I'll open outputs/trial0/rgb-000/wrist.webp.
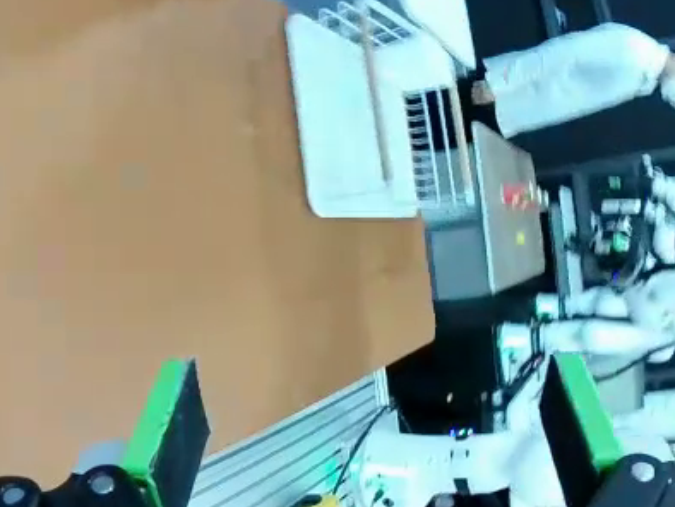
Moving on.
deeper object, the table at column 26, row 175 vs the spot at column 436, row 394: the spot at column 436, row 394
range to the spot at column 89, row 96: 1.8 feet
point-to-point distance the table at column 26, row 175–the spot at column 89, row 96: 0.4 feet
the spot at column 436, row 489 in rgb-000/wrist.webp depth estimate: 3.6 feet
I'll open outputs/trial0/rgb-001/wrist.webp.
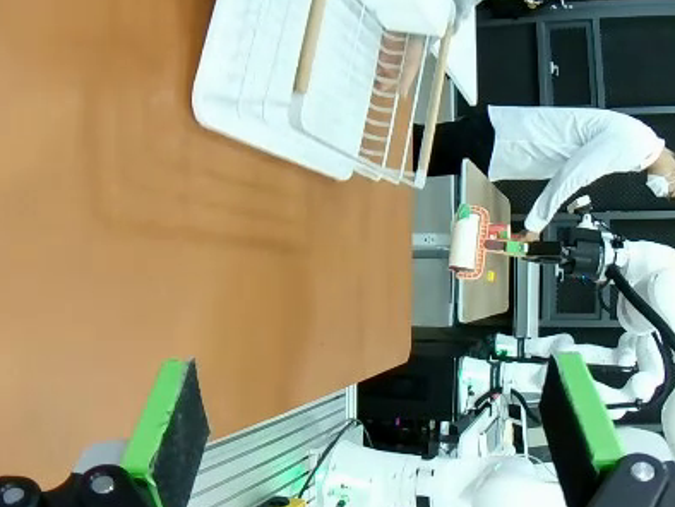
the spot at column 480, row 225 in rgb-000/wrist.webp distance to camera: 6.8 feet
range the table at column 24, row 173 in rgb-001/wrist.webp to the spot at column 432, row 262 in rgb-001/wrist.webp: 6.2 feet
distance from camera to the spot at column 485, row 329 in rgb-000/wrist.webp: 6.9 feet
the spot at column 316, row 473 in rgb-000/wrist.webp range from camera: 3.3 feet
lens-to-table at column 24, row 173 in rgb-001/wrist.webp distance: 1.4 feet
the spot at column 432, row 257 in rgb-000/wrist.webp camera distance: 7.3 feet
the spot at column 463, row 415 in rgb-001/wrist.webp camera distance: 7.3 feet
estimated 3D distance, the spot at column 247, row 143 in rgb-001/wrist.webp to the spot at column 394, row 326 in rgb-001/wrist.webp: 2.1 feet
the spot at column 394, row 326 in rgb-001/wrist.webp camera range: 4.1 feet
